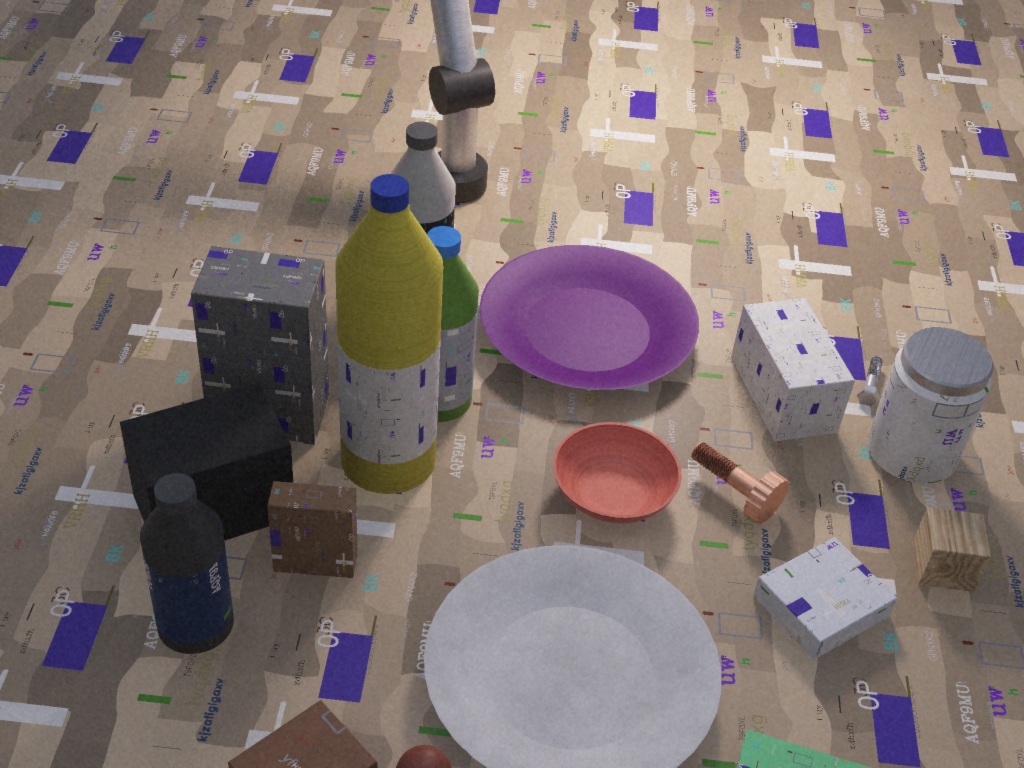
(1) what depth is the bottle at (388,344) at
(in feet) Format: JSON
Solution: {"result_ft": 3.7}
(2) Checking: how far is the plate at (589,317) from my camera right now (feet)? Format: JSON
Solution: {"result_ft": 4.7}
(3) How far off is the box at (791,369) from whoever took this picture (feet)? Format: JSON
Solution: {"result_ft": 4.3}
